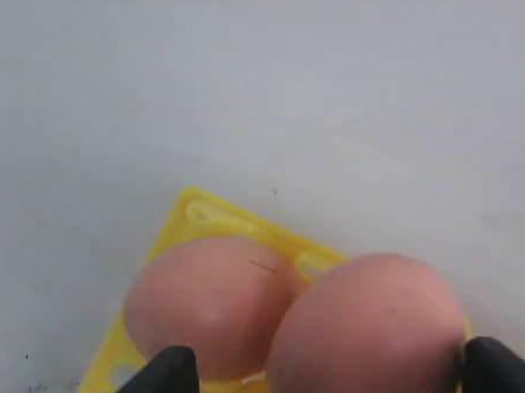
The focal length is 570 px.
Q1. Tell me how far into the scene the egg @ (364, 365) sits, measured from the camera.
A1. 11.5cm

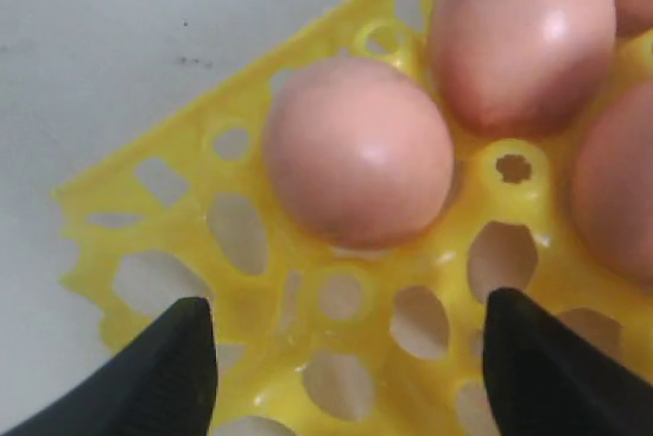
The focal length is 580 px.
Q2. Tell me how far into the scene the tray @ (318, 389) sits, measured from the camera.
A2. 15.9cm

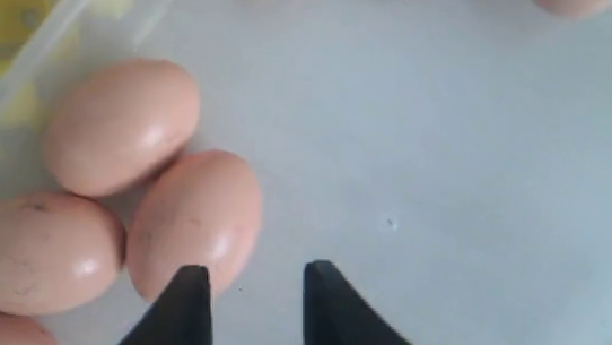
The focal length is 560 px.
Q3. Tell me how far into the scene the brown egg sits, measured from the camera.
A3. 17.4cm

